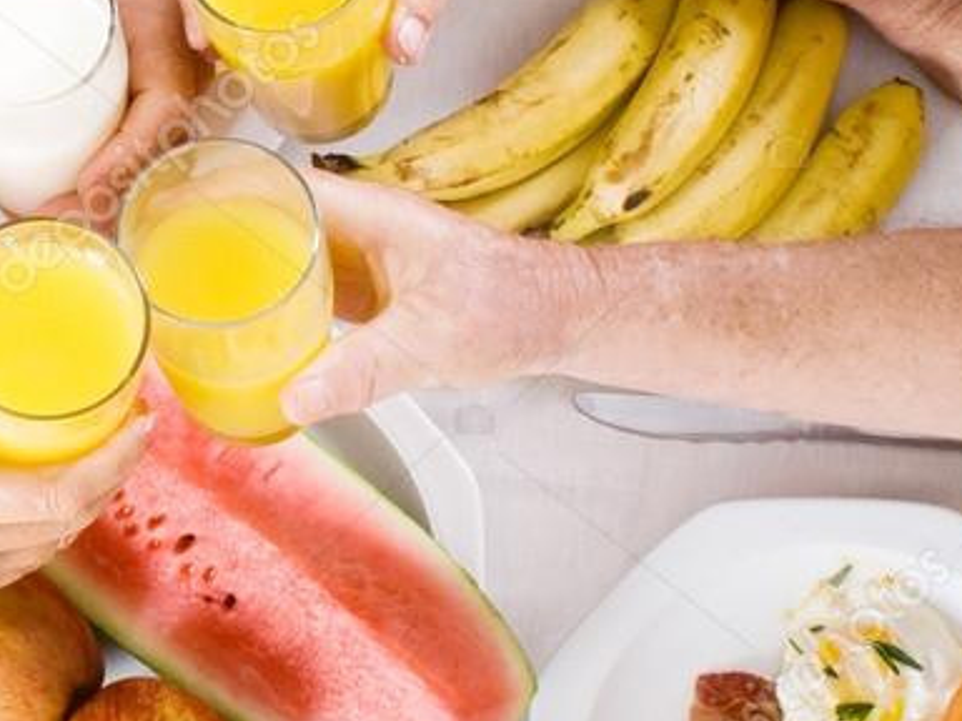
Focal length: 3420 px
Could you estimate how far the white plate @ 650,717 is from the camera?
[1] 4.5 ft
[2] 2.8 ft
[1] 4.5 ft

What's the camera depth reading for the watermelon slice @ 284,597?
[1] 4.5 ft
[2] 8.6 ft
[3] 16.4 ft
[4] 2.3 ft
[1] 4.5 ft

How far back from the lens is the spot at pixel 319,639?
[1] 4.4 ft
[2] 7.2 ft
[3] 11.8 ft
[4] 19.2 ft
[1] 4.4 ft

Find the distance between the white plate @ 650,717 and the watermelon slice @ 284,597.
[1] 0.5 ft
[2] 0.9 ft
[1] 0.5 ft

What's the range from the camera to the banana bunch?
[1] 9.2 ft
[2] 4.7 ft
[2] 4.7 ft

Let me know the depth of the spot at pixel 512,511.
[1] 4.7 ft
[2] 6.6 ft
[1] 4.7 ft

